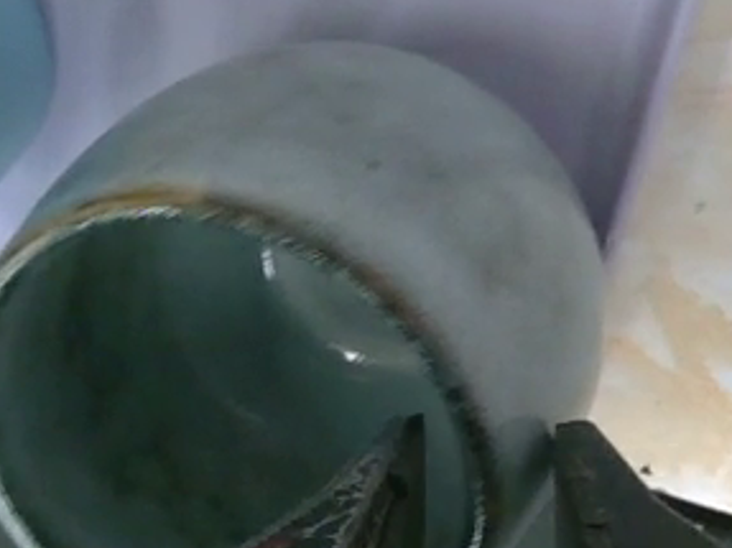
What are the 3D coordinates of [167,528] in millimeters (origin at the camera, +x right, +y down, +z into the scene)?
(-34, 44, 177)

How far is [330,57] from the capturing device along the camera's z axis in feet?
0.518

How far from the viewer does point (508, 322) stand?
0.136 m

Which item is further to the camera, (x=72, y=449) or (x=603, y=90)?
(x=603, y=90)

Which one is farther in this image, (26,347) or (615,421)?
(615,421)

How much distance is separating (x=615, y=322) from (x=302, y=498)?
0.249 ft

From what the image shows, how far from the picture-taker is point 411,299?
0.415ft

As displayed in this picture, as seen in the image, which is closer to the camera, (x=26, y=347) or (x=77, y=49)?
(x=26, y=347)

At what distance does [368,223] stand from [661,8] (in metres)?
0.088

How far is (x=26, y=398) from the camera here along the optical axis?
160 millimetres

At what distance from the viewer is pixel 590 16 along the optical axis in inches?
7.37

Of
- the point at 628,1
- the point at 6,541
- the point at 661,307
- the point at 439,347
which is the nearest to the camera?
the point at 439,347

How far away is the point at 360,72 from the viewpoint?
0.153 meters

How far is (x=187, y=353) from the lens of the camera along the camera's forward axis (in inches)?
7.60

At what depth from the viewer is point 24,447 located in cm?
16.0

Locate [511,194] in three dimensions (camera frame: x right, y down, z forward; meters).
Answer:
(0.022, -0.012, 0.148)

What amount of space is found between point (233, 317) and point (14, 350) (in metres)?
0.053

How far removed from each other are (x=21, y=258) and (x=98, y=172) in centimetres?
1.5

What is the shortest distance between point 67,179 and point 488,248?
0.059 meters

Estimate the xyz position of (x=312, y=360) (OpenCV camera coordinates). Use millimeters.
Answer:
(-10, 18, 208)

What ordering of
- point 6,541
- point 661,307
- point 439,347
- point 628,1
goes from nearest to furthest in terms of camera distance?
point 439,347
point 628,1
point 661,307
point 6,541

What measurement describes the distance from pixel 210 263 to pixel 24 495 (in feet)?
0.182

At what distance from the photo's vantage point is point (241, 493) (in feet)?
0.620
